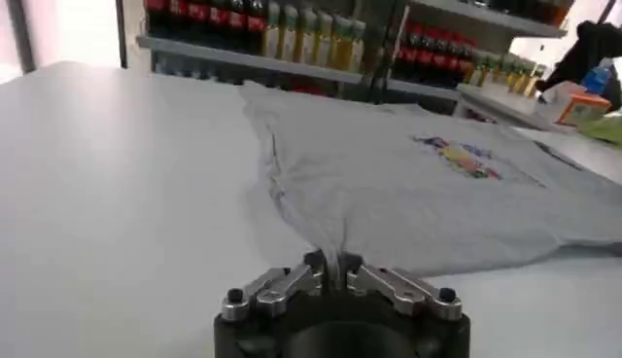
closest to cam between the surface at (55,267) and the surface at (488,33)?
=> The surface at (55,267).
How far do you reckon the surface at (172,211) is from the surface at (55,267)? Roughly is fine.
=> 73 mm.
Depth of the surface at (44,309) from the viewer? Roughly is fine.
=> 148 mm.
